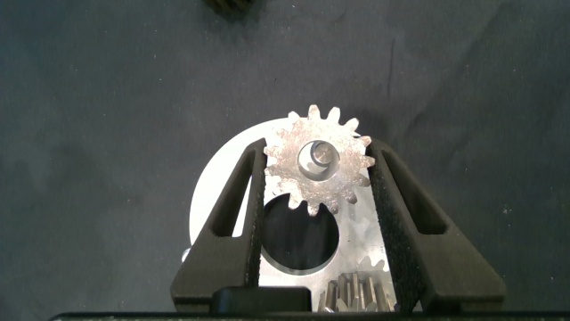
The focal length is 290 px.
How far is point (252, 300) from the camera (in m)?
0.060
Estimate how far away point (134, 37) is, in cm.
18.8
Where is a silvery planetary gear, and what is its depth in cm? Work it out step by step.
Location: (323, 185)
Edges: (288, 201), (353, 118)
Size in pixels = sqrt((353 - 288)^2 + (201 - 118)^2) = 105 px
Real size ≈ 3.9 cm
Depth = focal length * real size / size in pixels = 290 * 3.9 / 105 = 10.8 cm
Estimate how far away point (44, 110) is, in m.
0.207
